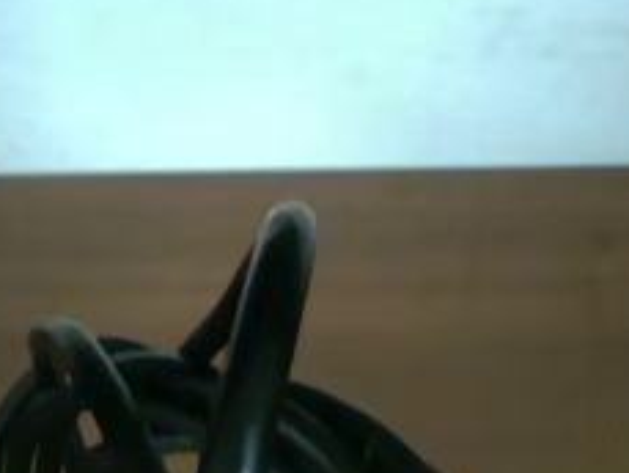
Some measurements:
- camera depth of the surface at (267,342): 94 mm
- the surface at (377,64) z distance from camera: 632 mm
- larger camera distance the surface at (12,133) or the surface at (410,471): the surface at (12,133)
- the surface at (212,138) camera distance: 692 mm
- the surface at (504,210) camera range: 697 mm
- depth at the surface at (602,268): 666 mm
